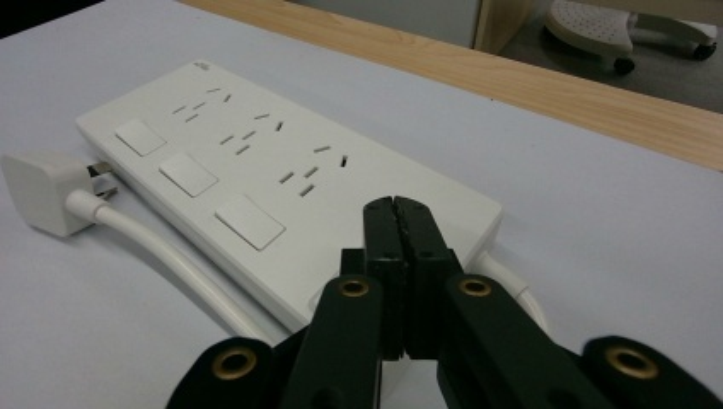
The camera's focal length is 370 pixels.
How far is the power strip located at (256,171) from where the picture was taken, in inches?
6.6 inches
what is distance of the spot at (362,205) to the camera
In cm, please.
15.1 centimetres
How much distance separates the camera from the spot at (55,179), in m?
0.158 metres
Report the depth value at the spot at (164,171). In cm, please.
16.8 centimetres
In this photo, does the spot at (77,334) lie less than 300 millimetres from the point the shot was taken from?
Yes
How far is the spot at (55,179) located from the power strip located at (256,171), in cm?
8.5 centimetres
